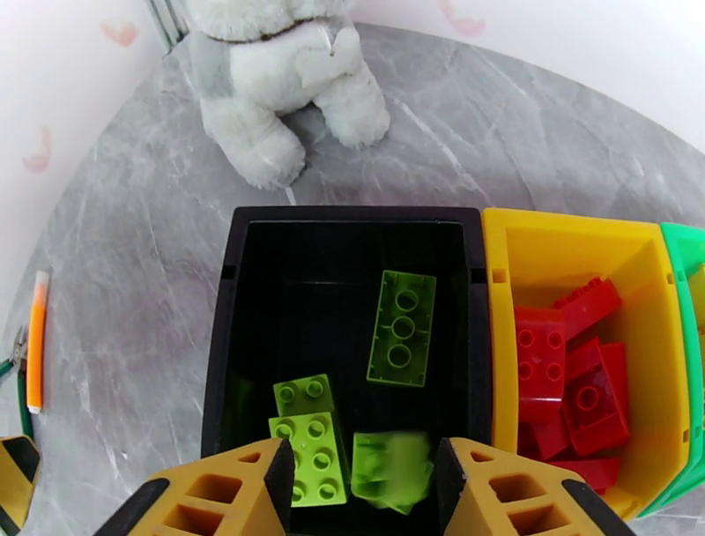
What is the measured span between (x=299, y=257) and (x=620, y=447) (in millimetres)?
227

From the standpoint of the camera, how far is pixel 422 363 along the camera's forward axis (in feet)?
0.64

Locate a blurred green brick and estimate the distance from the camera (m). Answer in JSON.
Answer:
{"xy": [392, 469], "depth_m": 0.151}

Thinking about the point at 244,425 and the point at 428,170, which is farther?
the point at 428,170

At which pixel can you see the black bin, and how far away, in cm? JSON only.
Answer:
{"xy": [220, 353], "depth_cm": 14.9}

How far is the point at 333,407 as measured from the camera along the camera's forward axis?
19.0 centimetres

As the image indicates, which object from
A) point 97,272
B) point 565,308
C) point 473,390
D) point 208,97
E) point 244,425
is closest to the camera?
point 473,390

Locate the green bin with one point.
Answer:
(682, 291)

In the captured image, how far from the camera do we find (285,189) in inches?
10.73

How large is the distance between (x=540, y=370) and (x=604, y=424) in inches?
2.04

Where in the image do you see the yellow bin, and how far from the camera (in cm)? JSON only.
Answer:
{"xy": [564, 233], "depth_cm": 16.6}

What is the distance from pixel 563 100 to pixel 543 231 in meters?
0.24

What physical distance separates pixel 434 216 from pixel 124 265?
244 mm

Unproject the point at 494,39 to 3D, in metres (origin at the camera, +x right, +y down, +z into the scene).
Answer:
(0.143, -0.248, 0.320)

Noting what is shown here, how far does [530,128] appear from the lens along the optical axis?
11.34 inches

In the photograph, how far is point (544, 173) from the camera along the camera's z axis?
26.9 cm

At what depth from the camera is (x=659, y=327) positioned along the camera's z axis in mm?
152

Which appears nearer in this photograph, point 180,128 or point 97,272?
point 97,272

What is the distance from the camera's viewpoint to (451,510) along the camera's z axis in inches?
3.05

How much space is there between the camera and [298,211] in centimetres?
17.2

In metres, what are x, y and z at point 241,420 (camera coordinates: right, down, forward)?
(-0.056, 0.070, 0.157)
